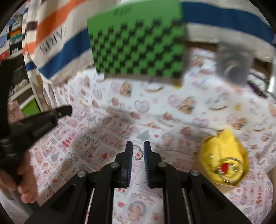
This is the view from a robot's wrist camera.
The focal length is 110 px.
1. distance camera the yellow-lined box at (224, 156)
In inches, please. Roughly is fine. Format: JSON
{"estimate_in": 6}
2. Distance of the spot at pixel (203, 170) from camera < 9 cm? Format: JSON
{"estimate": false}
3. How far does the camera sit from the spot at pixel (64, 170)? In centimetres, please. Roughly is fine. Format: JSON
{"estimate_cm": 17}
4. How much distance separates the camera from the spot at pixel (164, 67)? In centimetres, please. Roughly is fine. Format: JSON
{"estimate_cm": 15}
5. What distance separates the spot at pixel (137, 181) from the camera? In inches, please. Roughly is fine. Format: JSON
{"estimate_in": 6}
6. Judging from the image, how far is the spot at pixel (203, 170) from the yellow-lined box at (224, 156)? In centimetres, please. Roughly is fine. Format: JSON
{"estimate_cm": 7}
